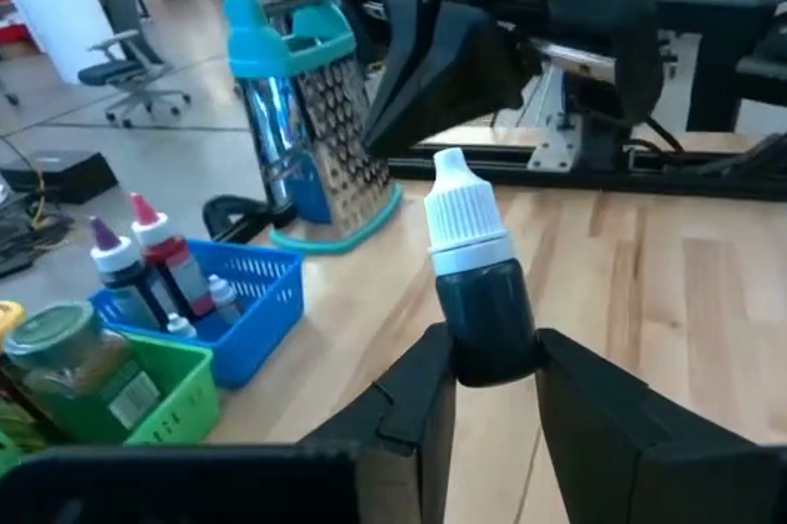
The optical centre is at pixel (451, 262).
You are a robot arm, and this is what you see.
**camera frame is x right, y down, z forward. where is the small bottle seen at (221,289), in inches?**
(-7.6, 0.9, 15.7)

